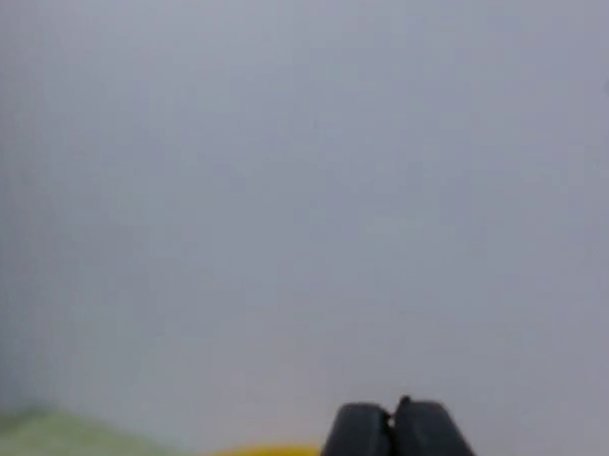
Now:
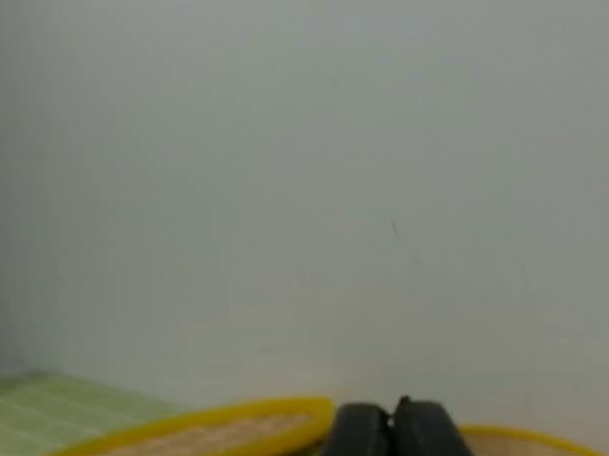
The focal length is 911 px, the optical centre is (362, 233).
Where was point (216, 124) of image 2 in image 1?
[205, 160]
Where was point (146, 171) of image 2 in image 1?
[136, 201]
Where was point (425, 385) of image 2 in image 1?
hidden
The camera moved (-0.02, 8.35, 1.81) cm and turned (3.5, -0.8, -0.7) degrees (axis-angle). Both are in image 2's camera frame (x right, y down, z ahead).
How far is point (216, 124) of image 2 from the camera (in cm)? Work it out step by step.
Match in image 1: (205, 160)
Lens distortion: small
With the camera's turn undone = (205, 160) rotated by (-3.5, 0.8, 0.7) degrees = (219, 214)
Parallax in y = 214 − 124 = 90 px
Pixels from centre = 214 − 233 = -19 px
Depth = (focal length × move down − pixels from centre × move ahead) ÷ parallax = (911 × 8.35 − (-19) × 1.81) ÷ 90 = (7606.85 − (-34.39)) ÷ 90 = 7641.24 ÷ 90 = 84.9 cm
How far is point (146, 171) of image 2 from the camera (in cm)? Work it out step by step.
Match in image 1: (136, 201)
Lens distortion: small
With the camera's turn undone = (136, 201) rotated by (-3.5, 0.8, 0.7) degrees = (150, 254)
Parallax in y = 254 − 171 = 83 px
Pixels from centre = 254 − 233 = 21 px
Depth = (focal length × move down − pixels from centre × move ahead) ÷ parallax = (911 × 8.35 − 21 × 1.81) ÷ 83 = (7606.85 − 38.01) ÷ 83 = 7568.84 ÷ 83 = 91.2 cm
